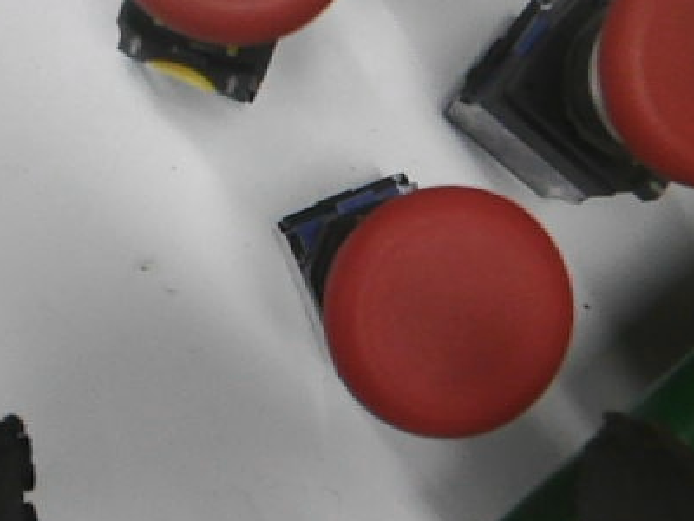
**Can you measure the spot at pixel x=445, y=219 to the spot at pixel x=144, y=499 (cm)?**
11.0cm

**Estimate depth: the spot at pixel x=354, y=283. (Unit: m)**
0.125m

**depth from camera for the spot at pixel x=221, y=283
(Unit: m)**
0.195m

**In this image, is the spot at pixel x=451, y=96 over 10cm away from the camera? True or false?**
true

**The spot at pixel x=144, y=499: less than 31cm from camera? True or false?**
true

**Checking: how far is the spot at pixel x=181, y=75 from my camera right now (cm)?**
15.6cm

